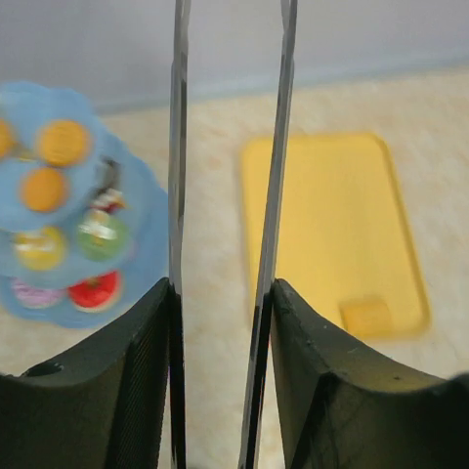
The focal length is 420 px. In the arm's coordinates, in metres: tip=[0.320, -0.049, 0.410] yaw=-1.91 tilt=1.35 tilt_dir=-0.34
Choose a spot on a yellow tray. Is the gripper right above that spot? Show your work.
Yellow tray: at (348, 264)
Going straight down, the gripper lands at: (231, 404)
Offset right in the picture ≈ 0.156 m
Offset up in the picture ≈ 0.171 m
Picture right, in the arm's axes = (cos(yaw), sin(yaw)) = (cos(-1.91), sin(-1.91)) = (-0.333, -0.943)
Picture up, in the arm's axes = (-sin(yaw), cos(yaw)) = (0.943, -0.333)
Move = offset right × picture right + offset up × picture up = 0.156 × (-0.333, -0.943) + 0.171 × (0.943, -0.333) = (0.109, -0.204) m
New position = tip + move = (0.320, -0.049) + (0.109, -0.204) = (0.429, -0.253) m
Length of the move = √(0.109² + (-0.204)²) = 0.231 m
Lined up (within 0.02 m)? 0.231 ≥ 0.02, so no
